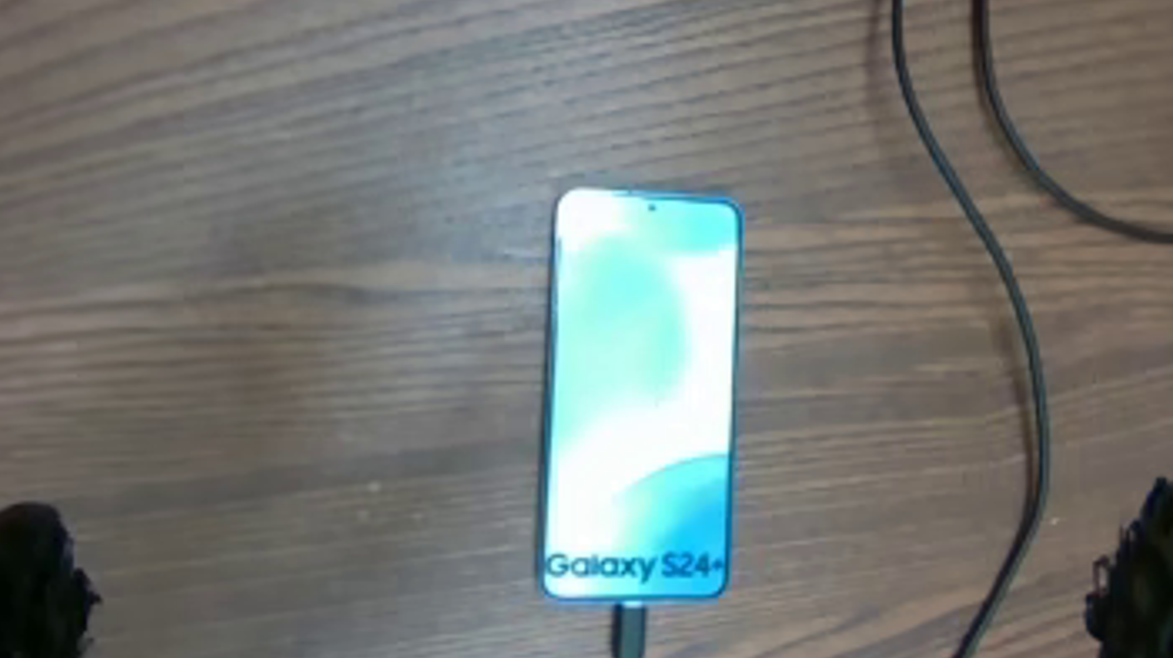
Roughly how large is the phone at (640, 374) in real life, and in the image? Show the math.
Real span ≈ 15.7 cm
Edge pixels: (633, 598), (647, 194)
Span in pixels = √((647 − 633)² + (598 − 194)²) = 404 px
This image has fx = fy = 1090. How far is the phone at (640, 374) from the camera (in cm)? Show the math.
Depth = focal length × real span / span in pixels = 1090 × 15.7 / 404 = 42.4 cm
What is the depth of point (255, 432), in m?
0.404
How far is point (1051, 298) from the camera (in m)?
0.477
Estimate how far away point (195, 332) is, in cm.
40.2
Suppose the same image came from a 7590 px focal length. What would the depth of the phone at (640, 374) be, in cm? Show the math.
Depth = focal length × real span / span in pixels = 7590 × 15.7 / 404 = 295.0 cm
